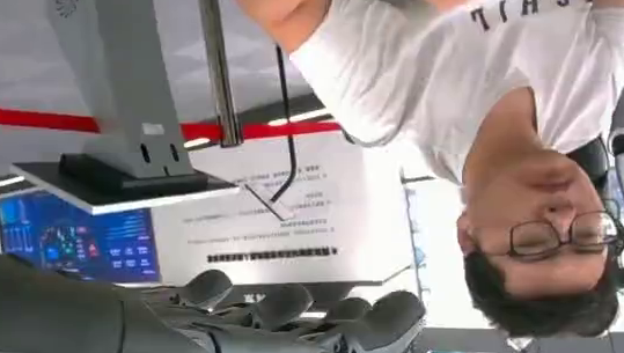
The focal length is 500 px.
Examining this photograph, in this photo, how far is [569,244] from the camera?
1.998ft

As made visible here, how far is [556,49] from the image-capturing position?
2.532 ft

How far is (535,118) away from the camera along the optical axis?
0.772 metres

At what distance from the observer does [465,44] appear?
2.436 feet

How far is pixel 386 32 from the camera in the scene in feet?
2.345

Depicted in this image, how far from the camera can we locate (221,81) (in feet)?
5.124

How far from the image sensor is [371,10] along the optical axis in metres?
0.706

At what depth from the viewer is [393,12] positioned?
0.722 meters

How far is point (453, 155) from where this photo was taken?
74.9 cm
